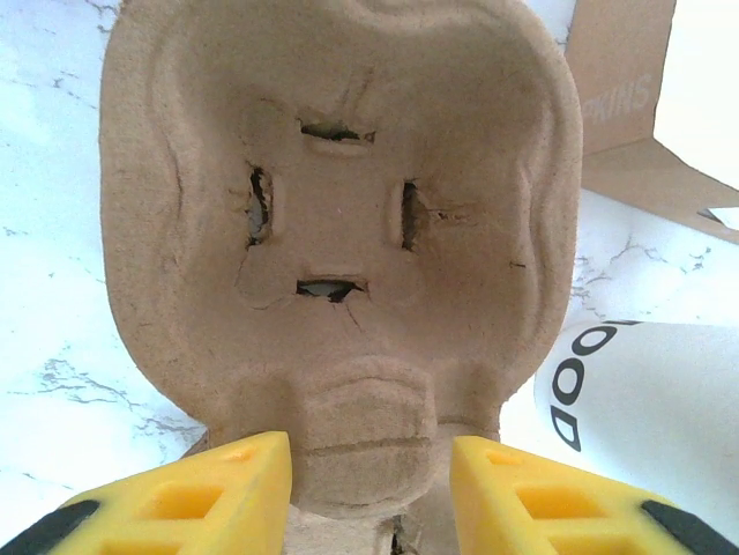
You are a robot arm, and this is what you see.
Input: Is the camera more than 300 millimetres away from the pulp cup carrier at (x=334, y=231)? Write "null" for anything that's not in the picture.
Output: No
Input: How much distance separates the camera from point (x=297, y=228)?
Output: Looks like 139 millimetres.
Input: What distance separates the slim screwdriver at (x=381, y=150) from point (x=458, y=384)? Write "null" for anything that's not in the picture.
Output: null
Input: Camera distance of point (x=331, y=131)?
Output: I'd say 138 millimetres.
